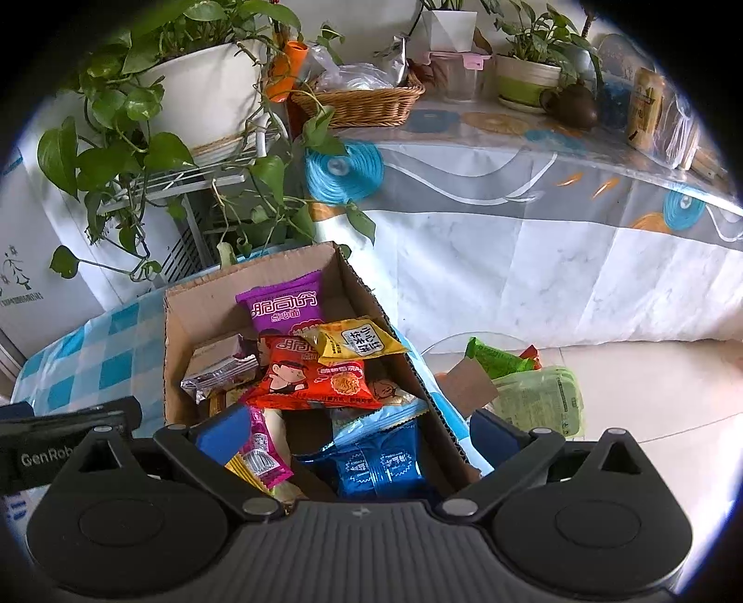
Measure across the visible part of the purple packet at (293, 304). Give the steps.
Real size ~ 7.3 cm
Endpoints: (251, 317), (321, 297)
Size in pixels = sqrt((321 - 251)**2 + (317 - 297)**2) = 73 px
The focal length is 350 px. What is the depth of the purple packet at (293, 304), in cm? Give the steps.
Depth = focal length * real size / size in pixels = 350 * 7.3 / 73 = 35.0 cm
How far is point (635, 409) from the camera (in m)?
0.537
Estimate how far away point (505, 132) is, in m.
0.427
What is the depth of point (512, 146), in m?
0.389
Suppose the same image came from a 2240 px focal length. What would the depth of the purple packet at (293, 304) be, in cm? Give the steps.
Depth = focal length * real size / size in pixels = 2240 * 7.3 / 73 = 224.0 cm
